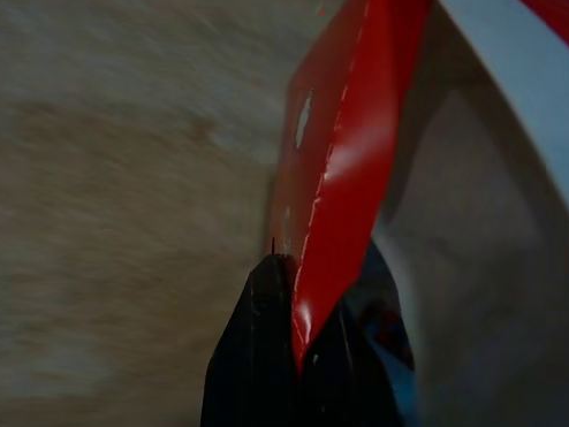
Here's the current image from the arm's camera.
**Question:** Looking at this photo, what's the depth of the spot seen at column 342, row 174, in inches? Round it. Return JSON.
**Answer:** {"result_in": 3}

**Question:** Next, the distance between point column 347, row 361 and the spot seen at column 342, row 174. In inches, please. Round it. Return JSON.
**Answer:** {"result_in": 1}

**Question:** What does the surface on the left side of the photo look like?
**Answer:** It is a dim, blurry brownish surface with uneven lighter and darker patches.

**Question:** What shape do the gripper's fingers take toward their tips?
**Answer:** Tapered, narrowing toward the tips

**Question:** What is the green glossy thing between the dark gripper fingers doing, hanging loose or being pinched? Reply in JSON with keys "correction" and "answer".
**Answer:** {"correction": "The glossy thing at the gripper fingers is red, not green.", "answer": "It appears to be pinched between the fingers."}

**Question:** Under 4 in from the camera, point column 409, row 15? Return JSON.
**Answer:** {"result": true}

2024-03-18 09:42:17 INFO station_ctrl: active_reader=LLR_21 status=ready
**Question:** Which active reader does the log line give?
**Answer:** LLR_21

